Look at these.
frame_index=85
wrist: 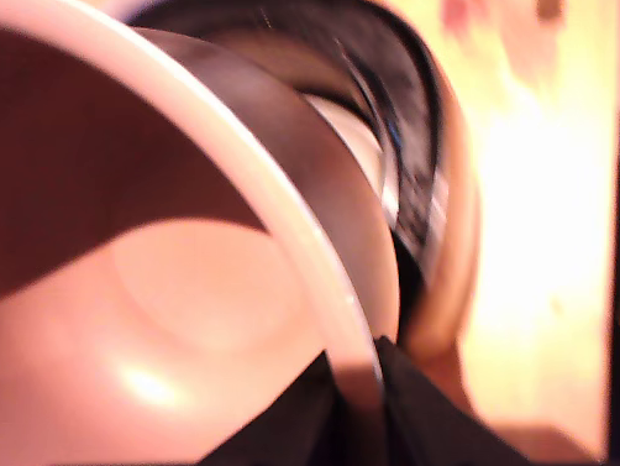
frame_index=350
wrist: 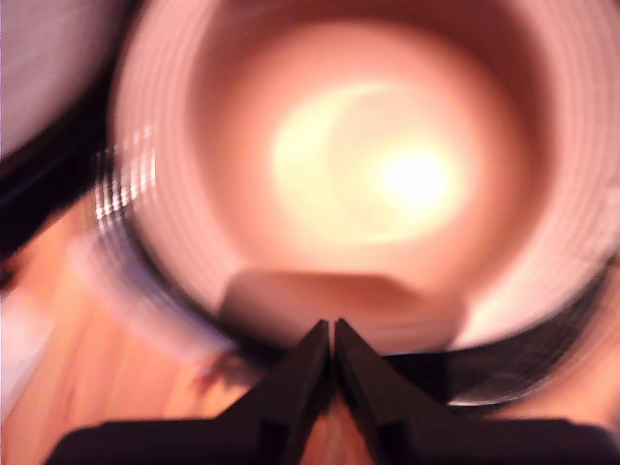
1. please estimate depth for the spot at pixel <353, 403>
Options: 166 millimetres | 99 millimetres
99 millimetres
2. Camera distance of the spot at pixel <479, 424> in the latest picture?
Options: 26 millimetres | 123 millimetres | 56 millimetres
56 millimetres
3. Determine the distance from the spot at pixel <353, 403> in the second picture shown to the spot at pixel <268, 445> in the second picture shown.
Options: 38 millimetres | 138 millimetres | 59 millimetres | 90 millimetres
38 millimetres
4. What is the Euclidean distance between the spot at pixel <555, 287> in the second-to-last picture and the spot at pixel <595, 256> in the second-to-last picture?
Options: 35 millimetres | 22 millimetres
35 millimetres
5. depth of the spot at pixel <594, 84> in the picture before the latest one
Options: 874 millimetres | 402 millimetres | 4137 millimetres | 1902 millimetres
402 millimetres
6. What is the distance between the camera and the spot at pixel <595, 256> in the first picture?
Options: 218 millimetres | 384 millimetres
384 millimetres
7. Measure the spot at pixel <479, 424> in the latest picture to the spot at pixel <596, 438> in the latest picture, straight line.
14 millimetres
